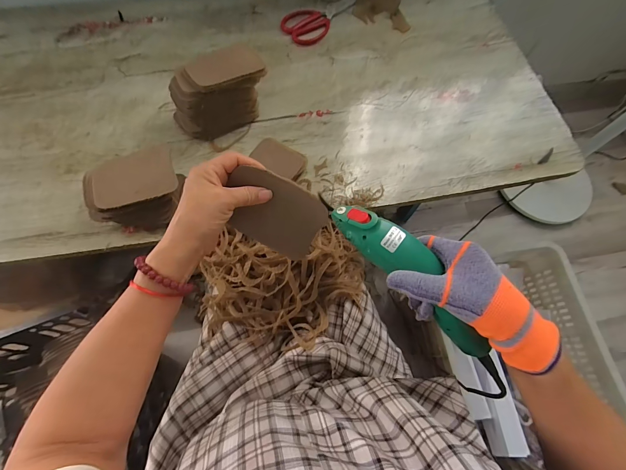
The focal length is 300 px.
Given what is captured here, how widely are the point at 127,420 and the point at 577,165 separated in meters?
0.779

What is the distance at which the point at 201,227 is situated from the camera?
29.4 centimetres

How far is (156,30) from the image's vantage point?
2.235 feet

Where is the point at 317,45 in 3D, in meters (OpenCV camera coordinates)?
(0.009, -0.417, 0.671)

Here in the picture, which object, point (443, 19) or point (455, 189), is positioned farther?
point (443, 19)

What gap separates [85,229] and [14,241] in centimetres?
10.7

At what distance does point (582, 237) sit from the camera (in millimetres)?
1111

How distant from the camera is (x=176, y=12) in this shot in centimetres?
70.9

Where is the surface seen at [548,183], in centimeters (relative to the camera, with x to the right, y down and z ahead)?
(82.6, -18.0, 107.1)

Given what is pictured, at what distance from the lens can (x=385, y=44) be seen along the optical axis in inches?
26.61

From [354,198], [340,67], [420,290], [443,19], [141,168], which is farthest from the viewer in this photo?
[443,19]

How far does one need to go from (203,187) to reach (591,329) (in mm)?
883

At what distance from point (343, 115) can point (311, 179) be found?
0.160 meters

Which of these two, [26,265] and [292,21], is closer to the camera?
[292,21]

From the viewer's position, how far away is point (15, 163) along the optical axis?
0.543 meters

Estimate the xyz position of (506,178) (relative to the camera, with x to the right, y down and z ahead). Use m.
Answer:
(0.352, -0.103, 0.554)

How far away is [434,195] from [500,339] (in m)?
0.317

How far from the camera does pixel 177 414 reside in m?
0.393

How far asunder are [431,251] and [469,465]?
0.558 ft

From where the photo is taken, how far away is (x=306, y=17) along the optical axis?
0.697m

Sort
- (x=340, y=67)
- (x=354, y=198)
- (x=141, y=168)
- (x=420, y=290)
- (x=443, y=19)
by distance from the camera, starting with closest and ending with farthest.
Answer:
(x=420, y=290) < (x=141, y=168) < (x=354, y=198) < (x=340, y=67) < (x=443, y=19)

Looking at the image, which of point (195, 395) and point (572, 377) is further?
point (195, 395)

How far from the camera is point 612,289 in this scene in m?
1.080
